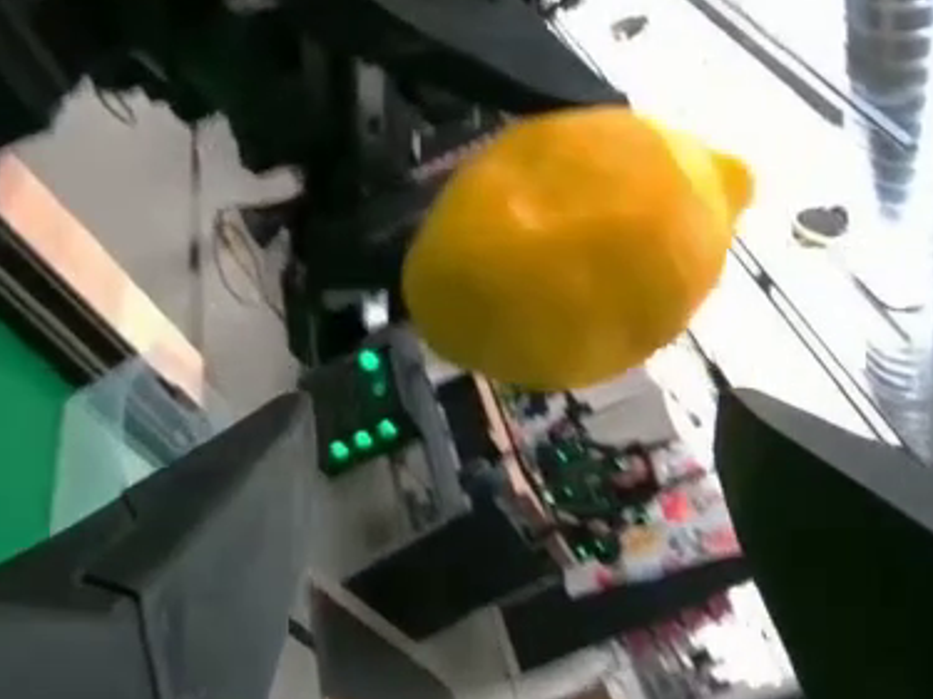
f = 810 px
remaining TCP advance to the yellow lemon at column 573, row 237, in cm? about 3.8 centimeters
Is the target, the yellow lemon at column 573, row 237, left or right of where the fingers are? right
